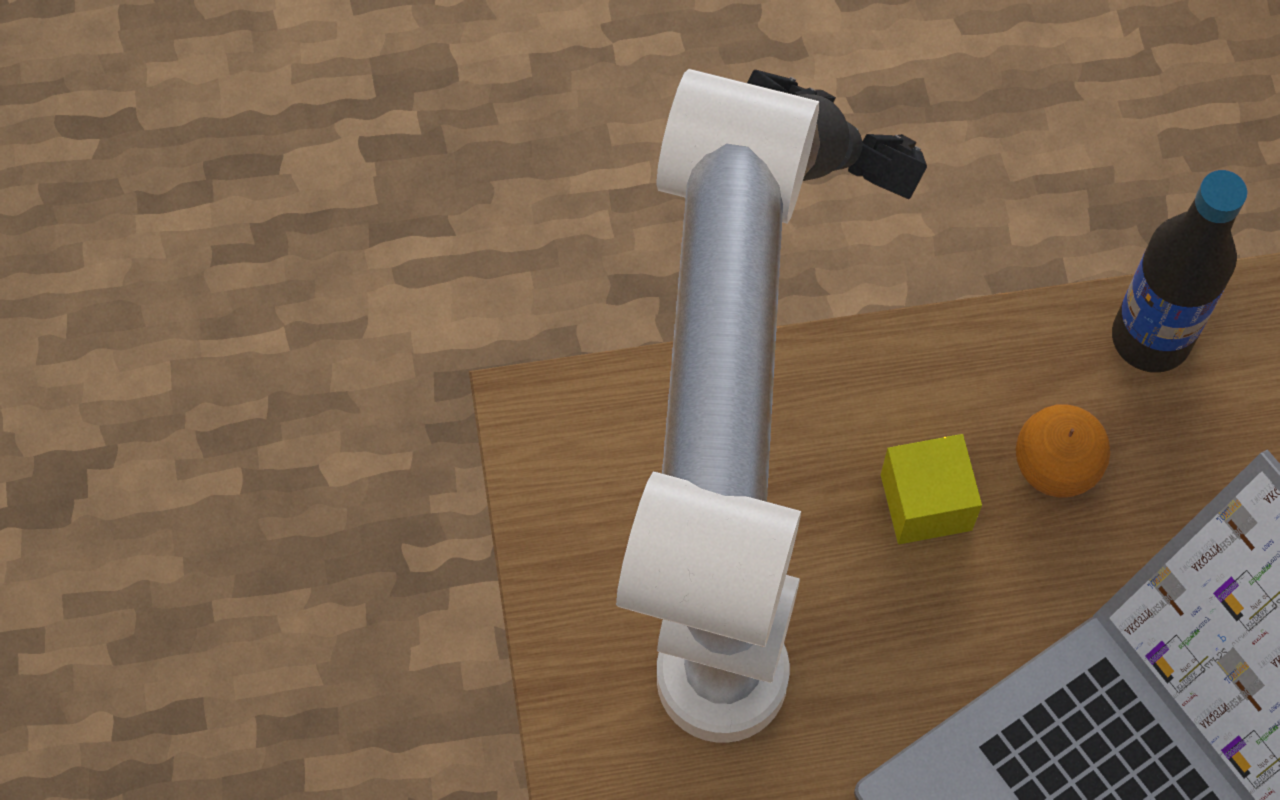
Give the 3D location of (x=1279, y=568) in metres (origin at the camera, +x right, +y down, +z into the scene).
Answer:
(0.412, 0.109, 1.500)

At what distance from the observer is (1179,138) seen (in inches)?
103.99

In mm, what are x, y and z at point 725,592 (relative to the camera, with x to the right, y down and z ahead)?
(41, 92, 1106)

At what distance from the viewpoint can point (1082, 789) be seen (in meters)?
1.574

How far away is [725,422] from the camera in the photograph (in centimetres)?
115.5

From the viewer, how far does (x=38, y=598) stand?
2440 millimetres

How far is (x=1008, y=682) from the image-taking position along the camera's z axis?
5.261ft

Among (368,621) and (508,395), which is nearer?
(508,395)

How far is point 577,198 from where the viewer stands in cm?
261.6

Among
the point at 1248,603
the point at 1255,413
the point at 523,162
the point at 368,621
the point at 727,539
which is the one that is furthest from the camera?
the point at 523,162

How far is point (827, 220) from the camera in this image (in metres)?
2.604

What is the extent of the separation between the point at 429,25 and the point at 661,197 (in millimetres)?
350

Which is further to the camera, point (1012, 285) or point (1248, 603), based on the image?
point (1012, 285)

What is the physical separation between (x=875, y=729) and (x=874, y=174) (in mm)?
403

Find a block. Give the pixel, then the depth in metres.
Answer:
[930, 489], 1.612 metres

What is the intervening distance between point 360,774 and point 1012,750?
96.0cm

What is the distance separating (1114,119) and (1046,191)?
0.407ft

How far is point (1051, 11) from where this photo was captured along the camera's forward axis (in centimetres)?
270.5
